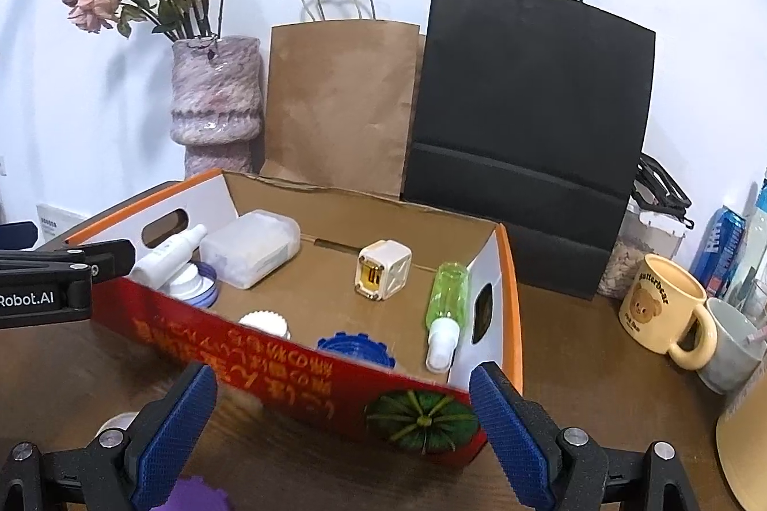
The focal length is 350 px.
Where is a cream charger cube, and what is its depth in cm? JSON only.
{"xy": [385, 270], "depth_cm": 29.4}
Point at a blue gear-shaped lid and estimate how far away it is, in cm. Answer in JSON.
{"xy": [352, 345], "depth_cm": 23.1}
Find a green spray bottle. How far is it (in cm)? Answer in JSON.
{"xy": [444, 308], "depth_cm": 26.7}
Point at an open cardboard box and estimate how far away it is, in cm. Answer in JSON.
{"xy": [292, 382], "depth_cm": 17.8}
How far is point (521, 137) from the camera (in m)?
0.306
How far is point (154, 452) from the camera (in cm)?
6.4
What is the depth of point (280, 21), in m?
0.417
